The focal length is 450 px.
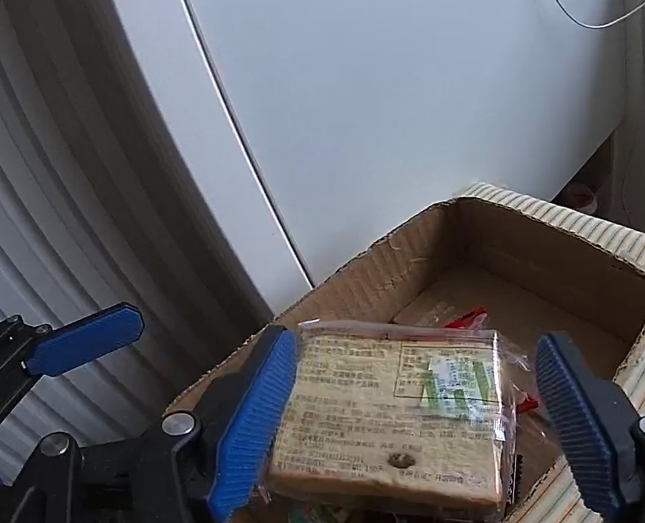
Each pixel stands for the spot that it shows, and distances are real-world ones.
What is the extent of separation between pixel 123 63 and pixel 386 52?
0.614 ft

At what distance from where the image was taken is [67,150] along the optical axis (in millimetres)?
319

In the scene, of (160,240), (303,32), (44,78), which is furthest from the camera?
(160,240)

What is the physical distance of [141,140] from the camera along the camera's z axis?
347 millimetres

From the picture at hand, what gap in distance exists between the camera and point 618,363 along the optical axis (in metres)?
0.223

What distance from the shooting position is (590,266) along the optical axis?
0.230m

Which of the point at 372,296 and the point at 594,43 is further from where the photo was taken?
the point at 594,43

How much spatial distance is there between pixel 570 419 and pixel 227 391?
0.074 meters

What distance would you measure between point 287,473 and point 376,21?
0.948ft

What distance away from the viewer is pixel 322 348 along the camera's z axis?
0.760 ft

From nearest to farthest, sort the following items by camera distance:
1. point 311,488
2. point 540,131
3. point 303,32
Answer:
point 311,488 < point 303,32 < point 540,131

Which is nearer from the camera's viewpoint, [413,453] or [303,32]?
[413,453]

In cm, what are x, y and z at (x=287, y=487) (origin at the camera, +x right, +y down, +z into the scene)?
(-2.1, 10.8, 19.8)

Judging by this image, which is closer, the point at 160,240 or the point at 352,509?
the point at 352,509

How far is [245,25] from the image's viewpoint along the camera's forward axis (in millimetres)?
237

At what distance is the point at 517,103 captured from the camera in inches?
16.50

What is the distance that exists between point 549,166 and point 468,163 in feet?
0.580

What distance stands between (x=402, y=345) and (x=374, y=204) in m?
0.166

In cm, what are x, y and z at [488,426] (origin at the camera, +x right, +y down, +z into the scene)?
(6.8, 7.2, 17.4)

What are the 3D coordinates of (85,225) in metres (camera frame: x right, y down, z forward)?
(-0.208, -0.026, 0.354)

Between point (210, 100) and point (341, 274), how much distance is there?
0.434ft

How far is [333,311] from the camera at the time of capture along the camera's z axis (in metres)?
0.290

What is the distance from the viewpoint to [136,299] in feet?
1.339
